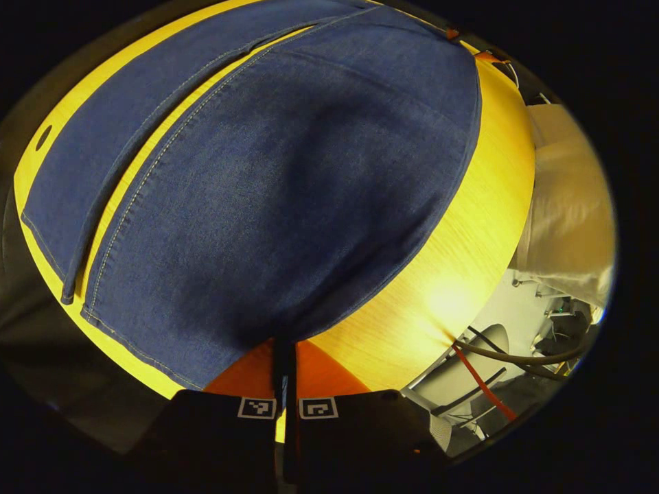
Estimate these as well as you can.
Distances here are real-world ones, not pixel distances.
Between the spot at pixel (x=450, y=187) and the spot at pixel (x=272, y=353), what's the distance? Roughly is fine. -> 16 centimeters
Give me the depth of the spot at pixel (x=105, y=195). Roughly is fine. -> 10 centimeters
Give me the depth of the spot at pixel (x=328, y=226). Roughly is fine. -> 12 centimeters
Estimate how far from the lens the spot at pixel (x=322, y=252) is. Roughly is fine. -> 12 centimeters
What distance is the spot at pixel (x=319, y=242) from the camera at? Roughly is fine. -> 12 centimeters
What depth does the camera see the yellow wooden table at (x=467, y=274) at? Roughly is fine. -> 15 centimeters
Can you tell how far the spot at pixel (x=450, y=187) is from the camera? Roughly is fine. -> 13 centimeters
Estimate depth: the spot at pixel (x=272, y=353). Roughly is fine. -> 10 centimeters
